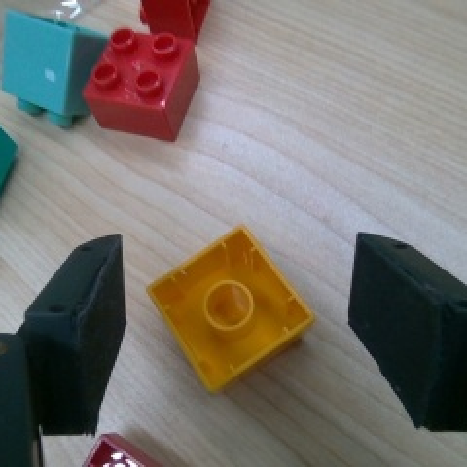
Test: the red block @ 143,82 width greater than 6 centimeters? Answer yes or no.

No

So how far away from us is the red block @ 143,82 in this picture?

14.3 centimeters

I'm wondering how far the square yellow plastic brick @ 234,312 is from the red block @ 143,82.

8.3 centimeters

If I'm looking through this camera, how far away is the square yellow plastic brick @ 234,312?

11.4 centimeters

